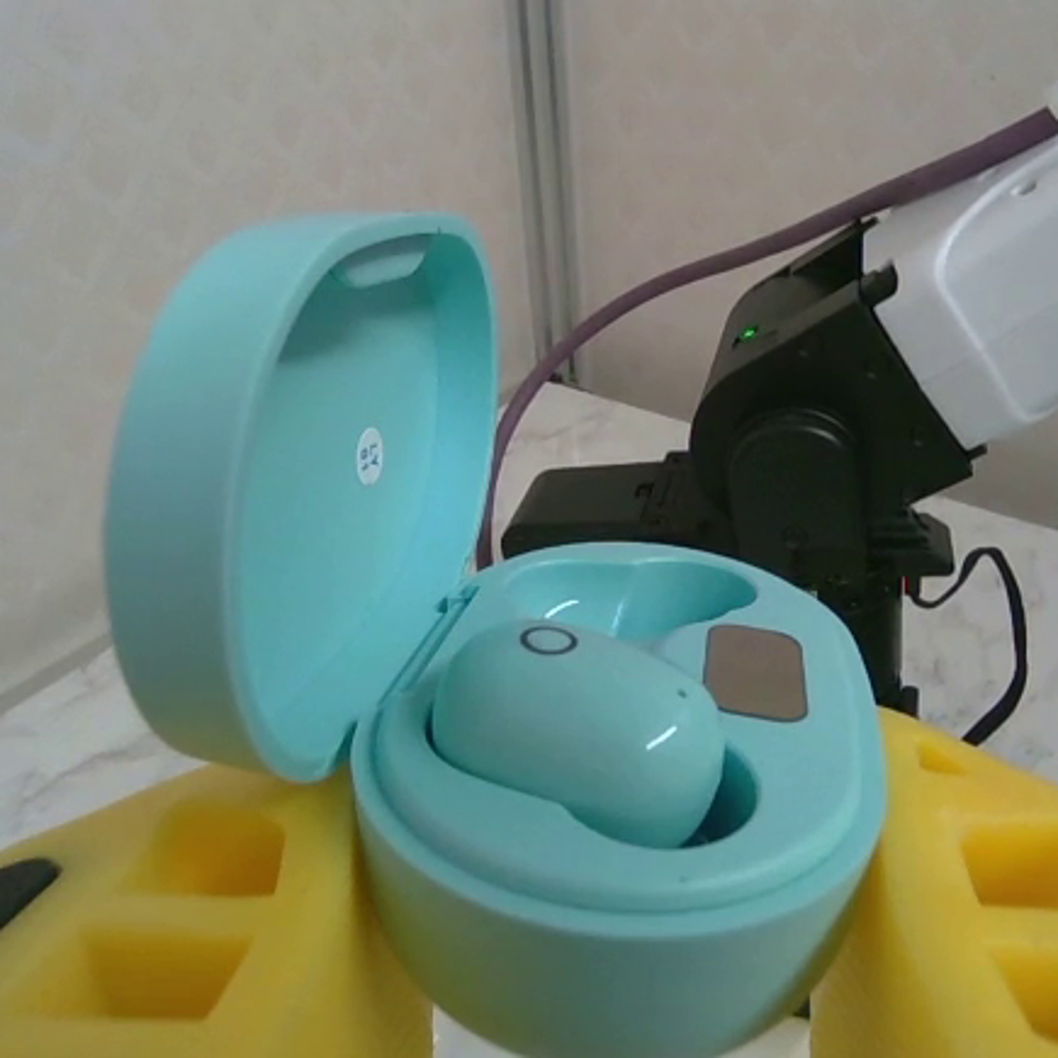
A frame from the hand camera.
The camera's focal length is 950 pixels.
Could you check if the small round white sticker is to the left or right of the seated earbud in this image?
left
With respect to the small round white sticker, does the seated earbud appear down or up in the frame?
down
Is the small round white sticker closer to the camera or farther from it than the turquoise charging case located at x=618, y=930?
farther
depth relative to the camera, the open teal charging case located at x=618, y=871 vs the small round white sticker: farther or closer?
closer
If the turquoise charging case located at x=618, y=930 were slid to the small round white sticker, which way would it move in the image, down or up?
up
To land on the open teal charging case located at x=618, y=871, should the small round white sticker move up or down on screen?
down
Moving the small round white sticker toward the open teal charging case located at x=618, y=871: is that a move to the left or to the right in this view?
right
